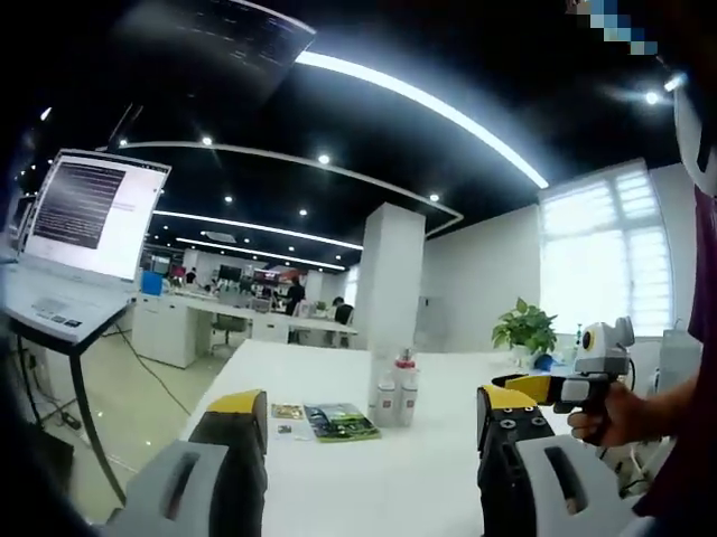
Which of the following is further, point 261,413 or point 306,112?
point 306,112

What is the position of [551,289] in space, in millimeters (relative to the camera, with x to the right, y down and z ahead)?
(1998, 63, 2028)

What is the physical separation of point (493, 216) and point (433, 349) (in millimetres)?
2219

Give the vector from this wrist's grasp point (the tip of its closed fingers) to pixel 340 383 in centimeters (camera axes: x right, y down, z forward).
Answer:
(-8.2, 24.0, 52.1)

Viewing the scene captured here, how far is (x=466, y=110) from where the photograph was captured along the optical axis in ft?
4.85

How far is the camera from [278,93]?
1.57m

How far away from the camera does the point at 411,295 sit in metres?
3.14

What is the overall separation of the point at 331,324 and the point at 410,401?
2604 mm

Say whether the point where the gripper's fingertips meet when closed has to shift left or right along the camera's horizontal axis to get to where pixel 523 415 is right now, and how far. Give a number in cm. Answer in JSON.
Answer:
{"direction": "right", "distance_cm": 6.4}

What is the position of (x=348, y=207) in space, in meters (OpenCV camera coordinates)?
(-0.322, -1.228, 3.695)

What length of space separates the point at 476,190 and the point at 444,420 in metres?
2.96

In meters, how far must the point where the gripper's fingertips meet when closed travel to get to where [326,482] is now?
0.21

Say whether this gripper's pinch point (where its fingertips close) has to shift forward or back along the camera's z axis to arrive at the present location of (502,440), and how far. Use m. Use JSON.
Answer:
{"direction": "back", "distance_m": 0.066}

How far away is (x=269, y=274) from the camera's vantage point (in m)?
4.84

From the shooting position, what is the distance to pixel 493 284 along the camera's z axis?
109.39 inches

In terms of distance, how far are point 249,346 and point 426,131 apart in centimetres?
232.1

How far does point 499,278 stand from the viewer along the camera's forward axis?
2713mm

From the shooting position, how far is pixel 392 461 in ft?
0.89

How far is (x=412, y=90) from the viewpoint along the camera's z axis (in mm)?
1264

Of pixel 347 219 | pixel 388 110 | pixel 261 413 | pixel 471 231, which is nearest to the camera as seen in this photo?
pixel 261 413

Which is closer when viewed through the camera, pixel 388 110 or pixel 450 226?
pixel 388 110

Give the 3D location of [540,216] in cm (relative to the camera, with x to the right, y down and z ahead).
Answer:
(211.5, -82.6, 227.7)

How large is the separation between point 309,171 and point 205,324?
244.7 cm

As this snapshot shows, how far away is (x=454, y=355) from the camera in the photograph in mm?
1365

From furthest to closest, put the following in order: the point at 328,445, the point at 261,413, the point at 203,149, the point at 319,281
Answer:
1. the point at 319,281
2. the point at 203,149
3. the point at 328,445
4. the point at 261,413

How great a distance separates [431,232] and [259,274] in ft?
11.93

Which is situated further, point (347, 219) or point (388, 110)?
point (347, 219)
